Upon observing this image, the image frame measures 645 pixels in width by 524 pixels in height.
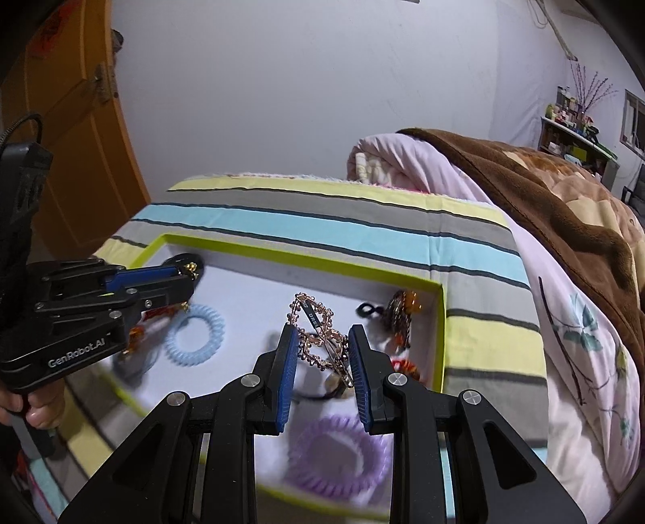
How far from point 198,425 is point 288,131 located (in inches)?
49.98

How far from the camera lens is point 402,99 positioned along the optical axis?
1.033 meters

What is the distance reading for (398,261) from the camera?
0.750 feet

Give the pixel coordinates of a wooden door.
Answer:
(73, 121)

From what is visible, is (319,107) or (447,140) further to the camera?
(319,107)

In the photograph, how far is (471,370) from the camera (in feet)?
0.456

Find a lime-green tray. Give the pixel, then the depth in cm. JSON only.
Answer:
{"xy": [290, 258], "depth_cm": 19.7}

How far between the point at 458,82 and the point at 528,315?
4.986 ft

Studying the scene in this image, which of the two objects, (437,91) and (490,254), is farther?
(437,91)

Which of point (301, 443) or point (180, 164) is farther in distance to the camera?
point (180, 164)

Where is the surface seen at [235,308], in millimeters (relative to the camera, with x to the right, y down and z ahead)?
(-71, 32, 197)

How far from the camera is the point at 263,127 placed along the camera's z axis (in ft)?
3.442

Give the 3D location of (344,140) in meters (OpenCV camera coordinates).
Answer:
(0.121, -0.676, 1.165)

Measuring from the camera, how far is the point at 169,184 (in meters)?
1.138

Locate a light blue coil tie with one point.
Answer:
(196, 335)

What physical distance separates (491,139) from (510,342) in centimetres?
179.5

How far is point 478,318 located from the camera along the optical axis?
169 mm

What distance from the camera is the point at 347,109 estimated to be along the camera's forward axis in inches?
41.20

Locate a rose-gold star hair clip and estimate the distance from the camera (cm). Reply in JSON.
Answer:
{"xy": [319, 327], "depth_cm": 13.7}

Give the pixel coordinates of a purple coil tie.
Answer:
[339,456]

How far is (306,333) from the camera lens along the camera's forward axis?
136 millimetres

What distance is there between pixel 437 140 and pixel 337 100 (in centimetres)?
77.2
